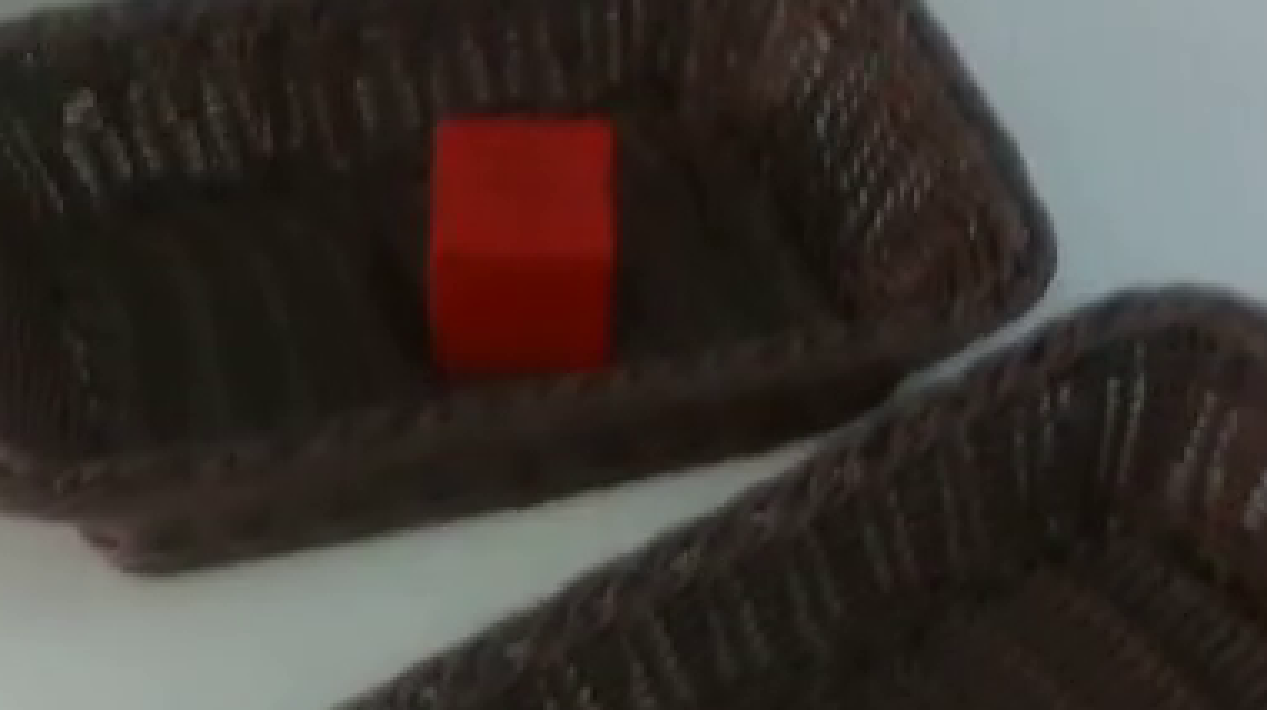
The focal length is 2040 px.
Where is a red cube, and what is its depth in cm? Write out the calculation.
Position in the image: (525, 188)
Edge pixels: (431, 246), (615, 246)
Size in the image = 615 − 431 = 184 px
True size ≈ 4.8 cm
Depth = focal length × true size / size in the image = 2040 × 4.8 / 184 = 53.2 cm
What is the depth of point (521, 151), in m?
0.558
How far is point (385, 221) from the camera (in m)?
0.625
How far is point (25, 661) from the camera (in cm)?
55.5
